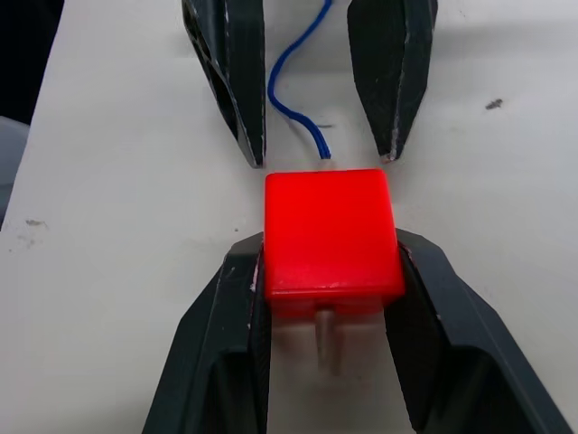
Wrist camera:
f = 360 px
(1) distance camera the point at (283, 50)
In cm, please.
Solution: 13.9 cm.
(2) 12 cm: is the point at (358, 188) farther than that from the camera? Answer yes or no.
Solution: No.
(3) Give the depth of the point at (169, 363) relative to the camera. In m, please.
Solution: 0.058 m.
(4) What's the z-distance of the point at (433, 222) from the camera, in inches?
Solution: About 4.2 in from the camera.
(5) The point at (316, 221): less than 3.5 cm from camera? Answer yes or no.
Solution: No.
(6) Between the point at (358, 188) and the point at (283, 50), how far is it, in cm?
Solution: The distance is about 8.4 cm.
